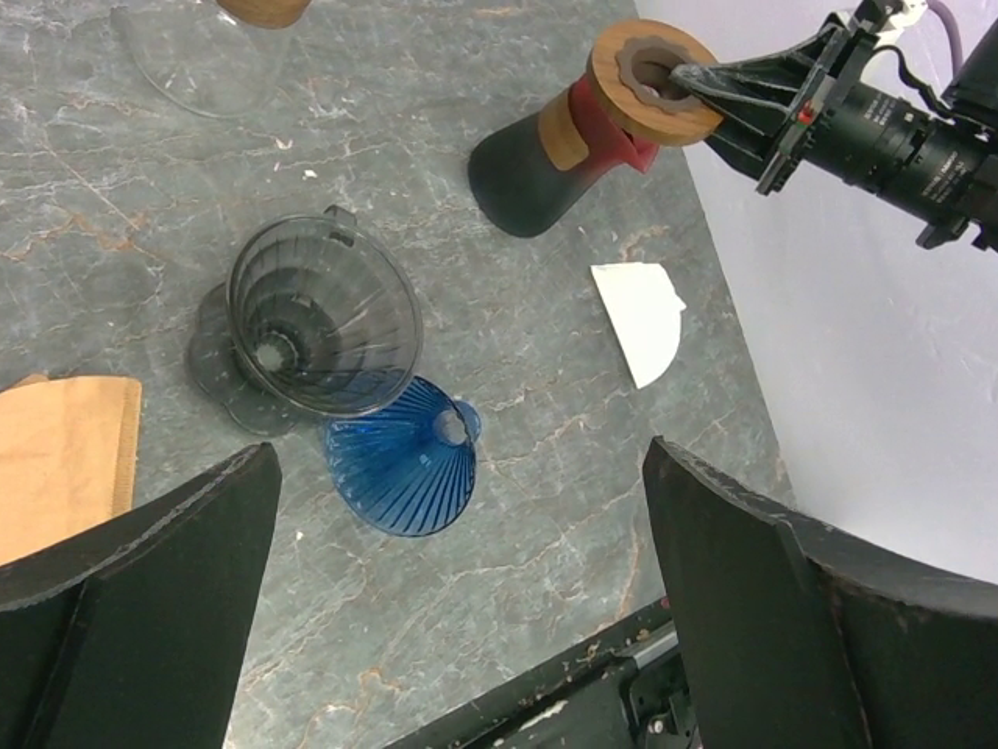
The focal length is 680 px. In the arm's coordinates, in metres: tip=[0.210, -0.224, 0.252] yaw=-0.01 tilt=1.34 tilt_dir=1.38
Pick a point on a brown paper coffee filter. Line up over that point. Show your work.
Brown paper coffee filter: at (11, 475)
Going straight down, the gripper lands at: (165, 568)
Error right in the picture: about -0.073 m
Error up in the picture: about 0.033 m
Picture right, in the arm's axes = (cos(yaw), sin(yaw)) = (cos(-0.01), sin(-0.01)) = (1.000, -0.010)
Picture up, in the arm's axes = (-sin(yaw), cos(yaw)) = (0.010, 1.000)
Move = error right * picture right + error up * picture up = -0.073 * (1.000, -0.010) + 0.033 * (0.010, 1.000) = (-0.073, 0.034) m
Target = tip + move = (0.210, -0.224) + (-0.073, 0.034) = (0.137, -0.190) m
Length of the move = sqrt((-0.073)^2 + 0.034^2) = 0.081 m
Lined up already (within 0.02 m)? 0.081 >= 0.02, so no
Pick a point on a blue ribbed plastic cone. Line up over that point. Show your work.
Blue ribbed plastic cone: at (403, 461)
Going straight down, the gripper lands at: (165, 568)
Error right in the picture: about 0.129 m
Error up in the picture: about 0.075 m
Picture right, in the arm's axes = (cos(yaw), sin(yaw)) = (cos(-0.01), sin(-0.01)) = (1.000, -0.010)
Picture up, in the arm's axes = (-sin(yaw), cos(yaw)) = (0.010, 1.000)
Move = error right * picture right + error up * picture up = 0.129 * (1.000, -0.010) + 0.075 * (0.010, 1.000) = (0.130, 0.074) m
Target = tip + move = (0.210, -0.224) + (0.130, 0.074) = (0.340, -0.150) m
Length of the move = sqrt(0.130^2 + 0.074^2) = 0.150 m
Lined up already (within 0.02 m)? 0.150 >= 0.02, so no
